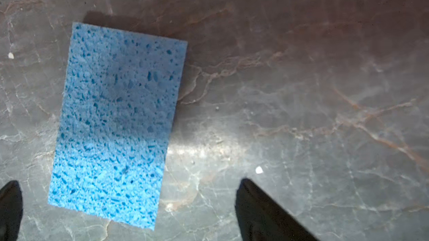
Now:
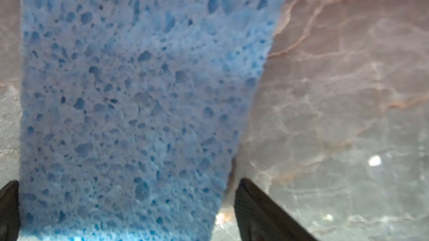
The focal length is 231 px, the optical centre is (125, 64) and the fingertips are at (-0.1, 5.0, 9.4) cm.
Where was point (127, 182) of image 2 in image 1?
[109, 169]
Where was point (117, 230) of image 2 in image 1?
[103, 201]
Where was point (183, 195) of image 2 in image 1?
[140, 178]
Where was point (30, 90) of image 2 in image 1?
[64, 114]
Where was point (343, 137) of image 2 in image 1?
[237, 153]
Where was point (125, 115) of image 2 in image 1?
[110, 129]
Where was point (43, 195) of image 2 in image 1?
[64, 175]
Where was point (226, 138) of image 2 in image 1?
[160, 144]
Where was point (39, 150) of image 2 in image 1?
[65, 147]
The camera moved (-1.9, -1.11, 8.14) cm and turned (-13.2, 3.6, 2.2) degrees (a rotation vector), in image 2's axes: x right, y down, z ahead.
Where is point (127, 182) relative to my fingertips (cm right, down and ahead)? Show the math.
Same point in image 1: (109, 169)
Lens distortion: small
With the camera's turn undone = (109, 169) rotated by (13.2, -3.6, -2.2) degrees = (99, 111)
Shift in y = 111 - 182 = -71 px
Pixels from centre = 111 - 64 = 47 px
Depth = (focal length * move down - pixels from centre * move ahead) / shift = (231 * (-1.11) - 47 * 8.14) / (-71) = (-256.41 - 382.58) / (-71) = -638.99 / (-71) = 9.0 cm
Right of the camera: about 0.1 cm
Down from the camera: about 4.3 cm
Offset = (right, down, depth) - fingertips = (0.1, 4.3, 9.0) - (-0.1, 5.0, 9.4) = (0.2, -0.7, -0.4) cm
If I closed now, would that point be between the fingertips? yes
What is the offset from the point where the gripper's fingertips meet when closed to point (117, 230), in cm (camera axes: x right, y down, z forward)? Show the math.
Same point in image 1: (103, 201)
Lens distortion: small
With the camera's turn undone = (103, 201) rotated by (13.2, -3.6, -2.2) degrees = (95, 138)
Shift in y = 138 - 230 = -92 px
Pixels from centre = 138 - 64 = 74 px
Depth = (focal length * move down - pixels from centre * move ahead) / shift = (231 * (-1.11) - 74 * 8.14) / (-92) = (-256.41 - 602.36) / (-92) = -858.77 / (-92) = 9.3 cm
Right of the camera: about -0.3 cm
Down from the camera: about 6.3 cm
Offset = (right, down, depth) - fingertips = (-0.3, 6.3, 9.3) - (-0.1, 5.0, 9.4) = (-0.2, 1.3, -0.1) cm
If I closed now, would that point be between the fingertips? maybe
